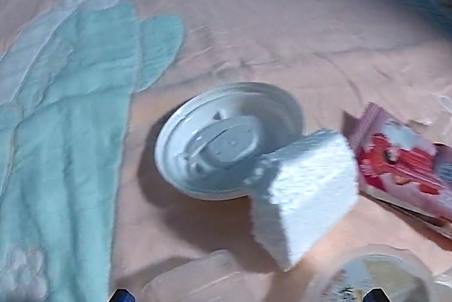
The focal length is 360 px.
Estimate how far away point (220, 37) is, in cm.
31.3
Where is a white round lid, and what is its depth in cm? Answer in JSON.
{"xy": [210, 146], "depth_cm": 23.0}
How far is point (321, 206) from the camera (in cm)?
17.7
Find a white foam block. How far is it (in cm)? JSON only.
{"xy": [303, 187], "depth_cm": 16.7}
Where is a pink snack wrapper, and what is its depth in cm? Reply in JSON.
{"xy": [434, 182], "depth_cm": 23.1}
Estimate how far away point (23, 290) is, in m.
0.17
